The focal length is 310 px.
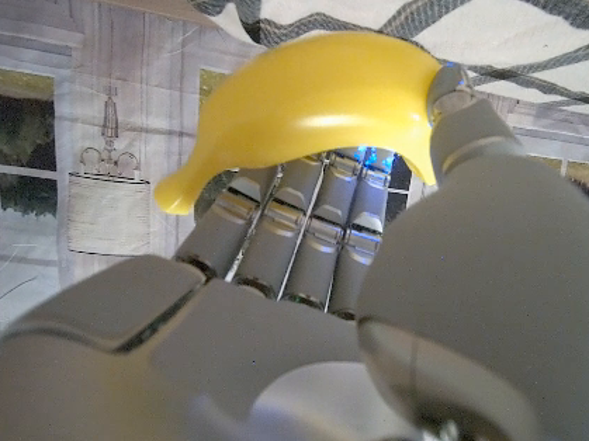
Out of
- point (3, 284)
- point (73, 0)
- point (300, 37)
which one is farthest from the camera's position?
point (3, 284)

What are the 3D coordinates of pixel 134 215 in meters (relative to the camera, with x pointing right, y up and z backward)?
(-0.237, 0.006, -0.502)

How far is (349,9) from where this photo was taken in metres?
0.292

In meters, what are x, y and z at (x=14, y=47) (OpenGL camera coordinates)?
(-0.364, 0.211, -0.462)

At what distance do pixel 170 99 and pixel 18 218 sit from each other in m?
0.277

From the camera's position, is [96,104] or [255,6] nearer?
[255,6]

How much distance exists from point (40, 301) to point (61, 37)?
357 mm

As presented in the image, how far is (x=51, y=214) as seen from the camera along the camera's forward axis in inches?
19.83

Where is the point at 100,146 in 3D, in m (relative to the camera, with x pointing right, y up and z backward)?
(-0.274, 0.097, -0.486)

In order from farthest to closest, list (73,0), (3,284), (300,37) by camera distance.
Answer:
1. (3,284)
2. (73,0)
3. (300,37)

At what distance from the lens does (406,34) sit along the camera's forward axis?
0.325 m

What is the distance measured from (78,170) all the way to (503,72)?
1.951 ft

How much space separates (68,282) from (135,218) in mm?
142

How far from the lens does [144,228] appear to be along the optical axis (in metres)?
0.506

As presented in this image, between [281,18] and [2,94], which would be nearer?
[281,18]

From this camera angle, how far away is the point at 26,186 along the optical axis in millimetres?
499

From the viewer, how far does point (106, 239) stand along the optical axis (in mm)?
508

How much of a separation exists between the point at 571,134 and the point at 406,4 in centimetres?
45.2

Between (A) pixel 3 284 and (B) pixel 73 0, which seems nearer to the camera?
(B) pixel 73 0

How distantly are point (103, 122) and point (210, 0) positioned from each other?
0.258m

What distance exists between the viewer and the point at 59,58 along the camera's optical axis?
46.5 cm

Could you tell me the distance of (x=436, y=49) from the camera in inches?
13.14

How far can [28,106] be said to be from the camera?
0.477m
